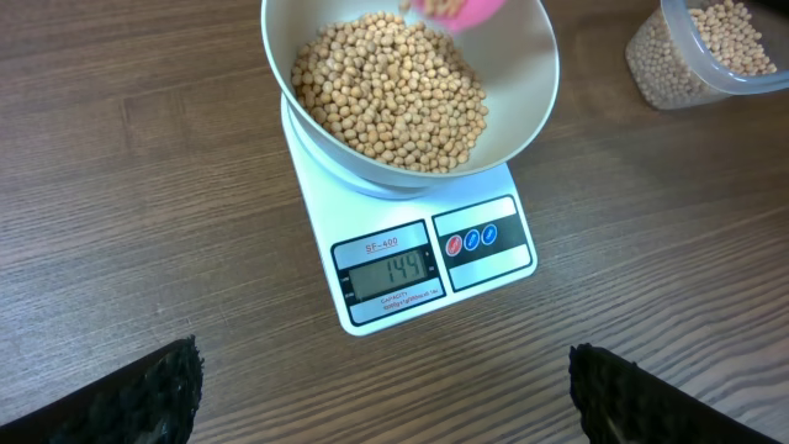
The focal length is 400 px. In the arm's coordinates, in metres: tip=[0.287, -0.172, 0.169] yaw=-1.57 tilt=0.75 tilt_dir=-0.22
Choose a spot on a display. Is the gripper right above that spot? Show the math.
Display: pixel (379, 276)
Where the gripper would land: (339, 345)
Gap right in the picture ≈ 0.023 m
Gap up in the picture ≈ 0.044 m
Picture right, in the arm's axes = (cos(yaw), sin(yaw)) = (cos(-1.57), sin(-1.57)) = (0.001, -1.000)
Picture up, in the arm's axes = (-sin(yaw), cos(yaw)) = (1.000, 0.001)
Move = gap right * picture right + gap up * picture up = 0.023 * (0.001, -1.000) + 0.044 * (1.000, 0.001) = (0.044, -0.023) m
New position = tip + move = (0.287, -0.172) + (0.044, -0.023) = (0.331, -0.195) m
Length of the move = sqrt(0.044^2 + (-0.023)^2) = 0.050 m
Lined up (within 0.02 m)? 0.050 >= 0.02, so no
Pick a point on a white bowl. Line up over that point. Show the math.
White bowl: pixel (511, 53)
Where the gripper would land: (339, 345)
Gap right in the picture ≈ 0.099 m
Gap up in the picture ≈ 0.186 m
Picture right, in the arm's axes = (cos(yaw), sin(yaw)) = (cos(-1.57), sin(-1.57)) = (0.001, -1.000)
Picture up, in the arm's axes = (-sin(yaw), cos(yaw)) = (1.000, 0.001)
Move = gap right * picture right + gap up * picture up = 0.099 * (0.001, -1.000) + 0.186 * (1.000, 0.001) = (0.186, -0.099) m
New position = tip + move = (0.287, -0.172) + (0.186, -0.099) = (0.473, -0.271) m
Length of the move = sqrt(0.186^2 + (-0.099)^2) = 0.211 m
Lined up already (within 0.02 m)? 0.211 >= 0.02, so no
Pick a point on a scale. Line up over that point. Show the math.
Scale: pixel (423, 247)
Where the gripper would land: (339, 345)
Gap right in the picture ≈ 0.053 m
Gap up in the picture ≈ 0.065 m
Picture right, in the arm's axes = (cos(yaw), sin(yaw)) = (cos(-1.57), sin(-1.57)) = (0.001, -1.000)
Picture up, in the arm's axes = (-sin(yaw), cos(yaw)) = (1.000, 0.001)
Move = gap right * picture right + gap up * picture up = 0.053 * (0.001, -1.000) + 0.065 * (1.000, 0.001) = (0.065, -0.053) m
New position = tip + move = (0.287, -0.172) + (0.065, -0.053) = (0.352, -0.225) m
Length of the move = sqrt(0.065^2 + (-0.053)^2) = 0.084 m
Lined up already (within 0.02 m)? 0.084 >= 0.02, so no
